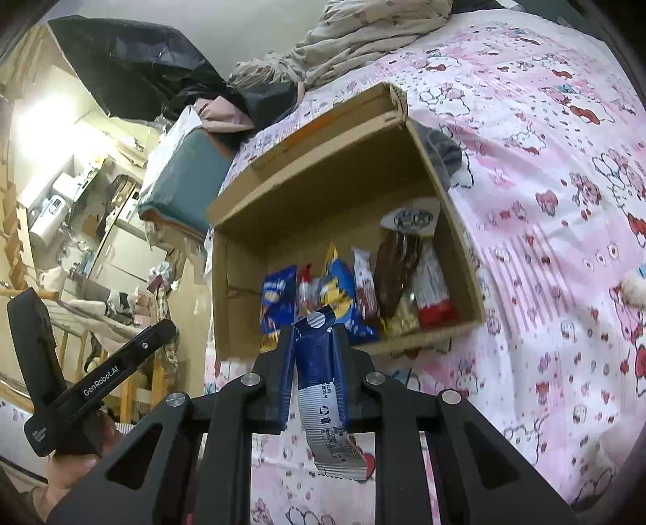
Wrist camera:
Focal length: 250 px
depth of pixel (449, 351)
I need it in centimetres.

Around 21.0 centimetres

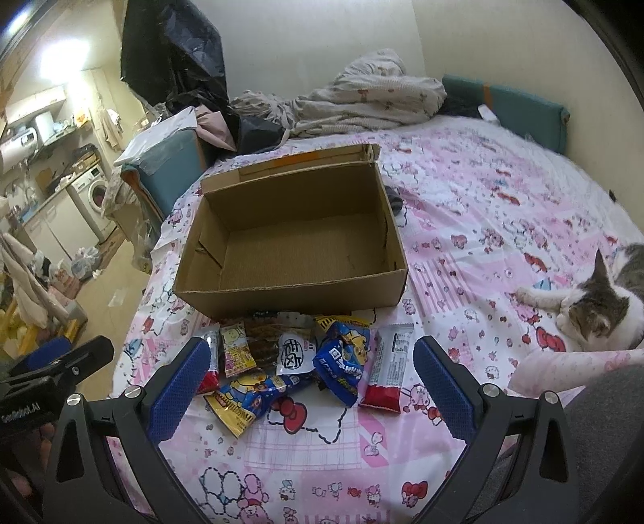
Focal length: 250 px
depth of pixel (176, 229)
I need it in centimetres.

Around 60.3 centimetres

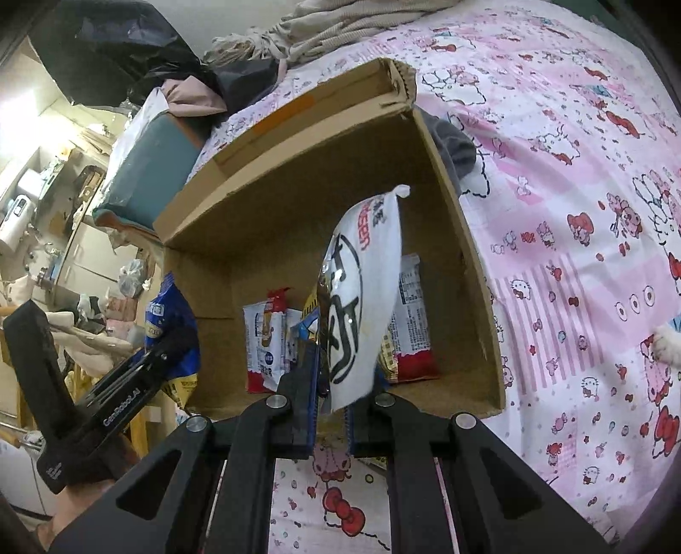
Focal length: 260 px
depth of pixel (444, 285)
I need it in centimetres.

Around 20.4 centimetres

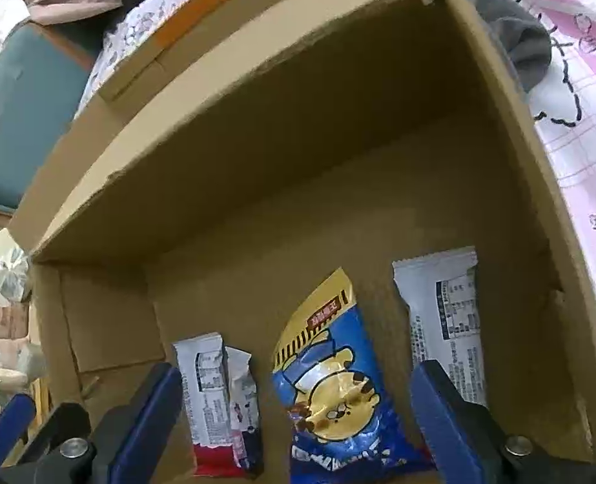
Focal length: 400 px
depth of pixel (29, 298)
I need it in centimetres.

Around 192.2 centimetres

